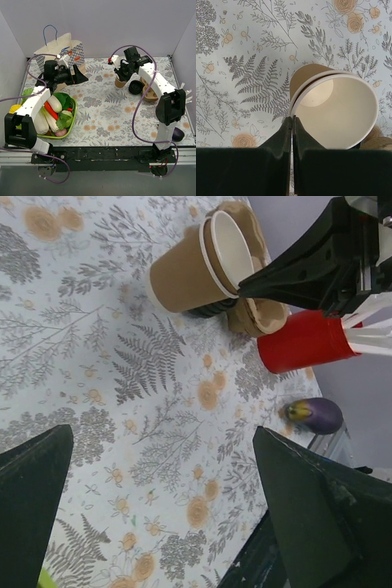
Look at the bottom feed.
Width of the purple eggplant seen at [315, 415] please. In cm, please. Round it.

Best guess: 7 centimetres.

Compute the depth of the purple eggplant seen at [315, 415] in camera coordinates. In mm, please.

Maybe 606 millimetres.

